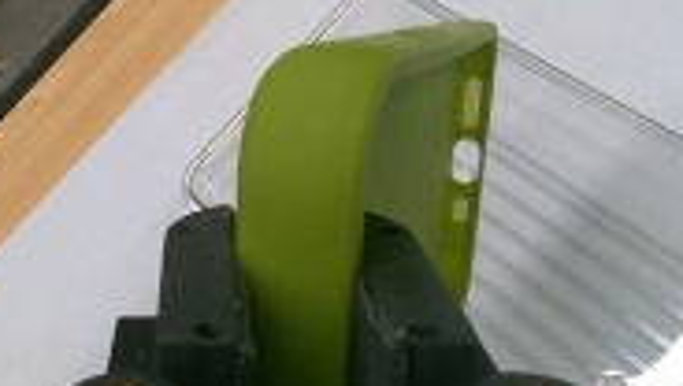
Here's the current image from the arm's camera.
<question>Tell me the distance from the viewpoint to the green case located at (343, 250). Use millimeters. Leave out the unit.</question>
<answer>90</answer>
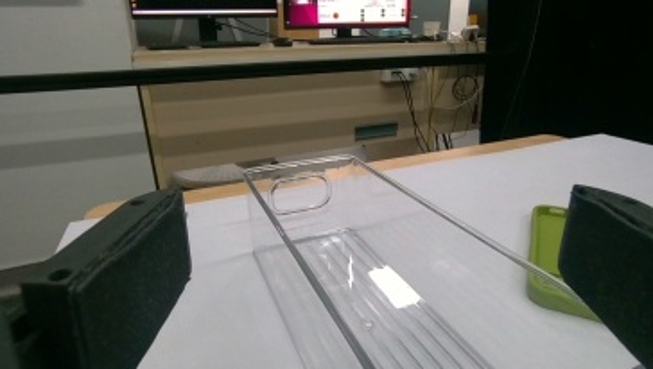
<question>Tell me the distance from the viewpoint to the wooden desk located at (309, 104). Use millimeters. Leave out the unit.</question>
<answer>1534</answer>
